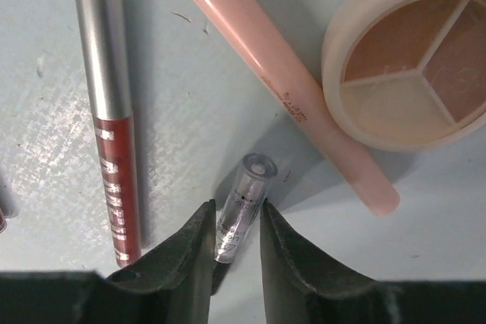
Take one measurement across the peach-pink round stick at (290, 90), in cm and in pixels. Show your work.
Real size ≈ 1.2 cm
Endpoints: (280, 100), (310, 75)
Size in the image = sqrt((310 - 280)^2 + (100 - 75)^2) = 39 px
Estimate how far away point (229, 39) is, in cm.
9.5
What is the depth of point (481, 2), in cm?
7.5
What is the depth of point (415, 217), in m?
0.14
